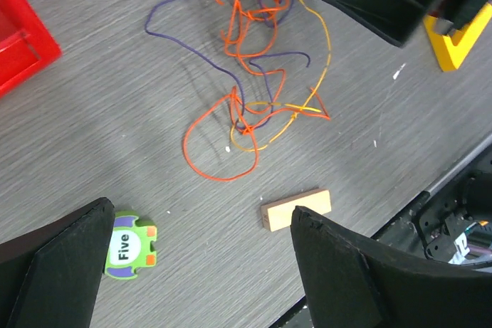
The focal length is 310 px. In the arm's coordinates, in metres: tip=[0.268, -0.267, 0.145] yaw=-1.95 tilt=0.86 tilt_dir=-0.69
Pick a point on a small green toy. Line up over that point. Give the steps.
Small green toy: pixel (131, 252)
Going straight down, the gripper lands at: (154, 183)
Offset right in the picture ≈ -0.022 m
Offset up in the picture ≈ -0.055 m
Picture right, in the arm's axes = (cos(yaw), sin(yaw)) = (cos(-1.95), sin(-1.95)) = (-0.370, -0.929)
Picture up, in the arm's axes = (-sin(yaw), cos(yaw)) = (0.929, -0.370)
Move = offset right × picture right + offset up × picture up = -0.022 × (-0.370, -0.929) + (-0.055) × (0.929, -0.370) = (-0.043, 0.041) m
Goal = tip + move = (0.268, -0.267) + (-0.043, 0.041) = (0.225, -0.226) m
Distance to move = √((-0.043)² + 0.041²) = 0.059 m
Lined up to begin with (within 0.02 m)? 0.059 ≥ 0.02, so no
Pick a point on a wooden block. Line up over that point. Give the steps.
Wooden block: pixel (275, 211)
Going straight down, the gripper lands at: (154, 183)
Offset right in the picture ≈ 0.117 m
Offset up in the picture ≈ -0.031 m
Picture right, in the arm's axes = (cos(yaw), sin(yaw)) = (cos(-1.95), sin(-1.95)) = (-0.370, -0.929)
Picture up, in the arm's axes = (-sin(yaw), cos(yaw)) = (0.929, -0.370)
Move = offset right × picture right + offset up × picture up = 0.117 × (-0.370, -0.929) + (-0.031) × (0.929, -0.370) = (-0.072, -0.097) m
Goal = tip + move = (0.268, -0.267) + (-0.072, -0.097) = (0.196, -0.364) m
Distance to move = √((-0.072)² + (-0.097)²) = 0.121 m
Lined up to begin with (within 0.02 m)? 0.121 ≥ 0.02, so no
